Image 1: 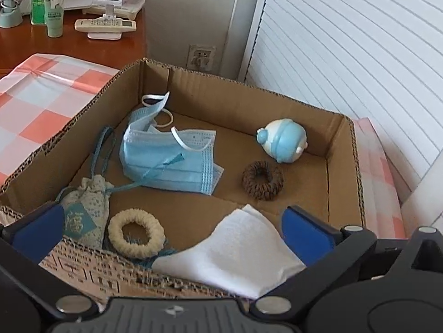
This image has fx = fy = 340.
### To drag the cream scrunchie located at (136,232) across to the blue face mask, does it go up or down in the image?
up

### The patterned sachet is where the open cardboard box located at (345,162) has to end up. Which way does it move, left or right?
left

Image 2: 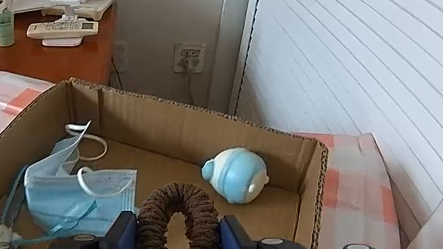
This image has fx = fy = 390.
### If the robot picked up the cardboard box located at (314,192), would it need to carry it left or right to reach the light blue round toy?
left

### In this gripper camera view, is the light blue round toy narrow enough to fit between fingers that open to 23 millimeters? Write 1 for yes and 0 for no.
0

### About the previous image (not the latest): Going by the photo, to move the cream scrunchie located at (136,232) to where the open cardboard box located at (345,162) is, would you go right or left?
right

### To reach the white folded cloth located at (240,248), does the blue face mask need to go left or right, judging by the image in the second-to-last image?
right

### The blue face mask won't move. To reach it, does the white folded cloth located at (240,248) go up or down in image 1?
up

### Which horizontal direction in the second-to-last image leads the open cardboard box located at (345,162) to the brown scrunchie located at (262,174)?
left

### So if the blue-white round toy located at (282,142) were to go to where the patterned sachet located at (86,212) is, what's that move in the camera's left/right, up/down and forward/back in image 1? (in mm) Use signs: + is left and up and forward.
180, -51, -87

